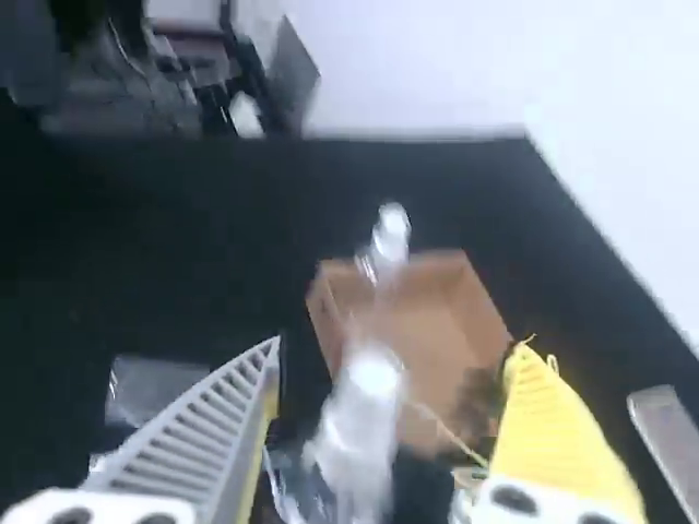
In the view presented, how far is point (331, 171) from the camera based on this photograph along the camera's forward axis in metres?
0.609

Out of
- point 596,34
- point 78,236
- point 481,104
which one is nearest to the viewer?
point 78,236

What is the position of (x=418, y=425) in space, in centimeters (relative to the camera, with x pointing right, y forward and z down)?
(6.9, 42.3, 14.4)

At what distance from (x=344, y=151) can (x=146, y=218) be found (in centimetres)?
27.5

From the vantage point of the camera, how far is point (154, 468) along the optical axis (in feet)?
0.271

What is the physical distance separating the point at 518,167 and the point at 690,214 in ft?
0.762

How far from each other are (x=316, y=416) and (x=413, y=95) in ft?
2.619

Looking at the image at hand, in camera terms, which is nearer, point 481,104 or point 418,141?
point 418,141

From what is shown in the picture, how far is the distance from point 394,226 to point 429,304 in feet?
0.595

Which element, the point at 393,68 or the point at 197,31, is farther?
the point at 197,31

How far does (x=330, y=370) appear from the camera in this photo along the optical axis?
1.411ft

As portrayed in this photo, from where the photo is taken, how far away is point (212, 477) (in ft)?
0.274

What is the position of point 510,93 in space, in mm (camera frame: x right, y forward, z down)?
(286, 822, -267)

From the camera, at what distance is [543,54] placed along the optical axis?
76.1 cm

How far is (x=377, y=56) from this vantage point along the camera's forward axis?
1.118 meters

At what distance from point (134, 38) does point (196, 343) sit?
5.244ft

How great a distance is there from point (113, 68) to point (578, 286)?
160.2cm

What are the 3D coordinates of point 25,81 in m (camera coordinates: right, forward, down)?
(-0.433, 0.691, -0.242)

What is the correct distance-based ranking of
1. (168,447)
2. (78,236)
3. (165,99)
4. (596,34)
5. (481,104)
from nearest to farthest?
(168,447) → (78,236) → (596,34) → (481,104) → (165,99)

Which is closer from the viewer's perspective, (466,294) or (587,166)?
(466,294)

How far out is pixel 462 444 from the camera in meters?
0.423

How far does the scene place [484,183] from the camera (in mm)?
701

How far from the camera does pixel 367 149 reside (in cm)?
66.5
